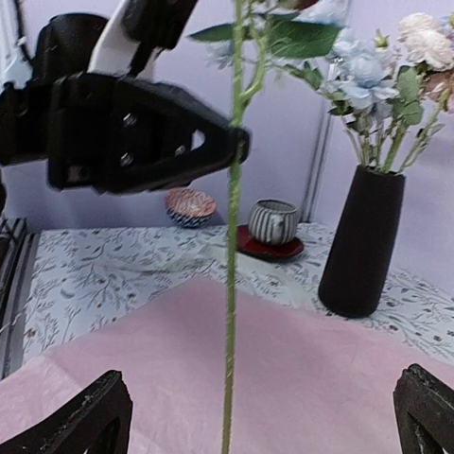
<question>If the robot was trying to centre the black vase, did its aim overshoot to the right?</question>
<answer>no</answer>
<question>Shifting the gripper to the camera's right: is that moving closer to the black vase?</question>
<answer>yes</answer>
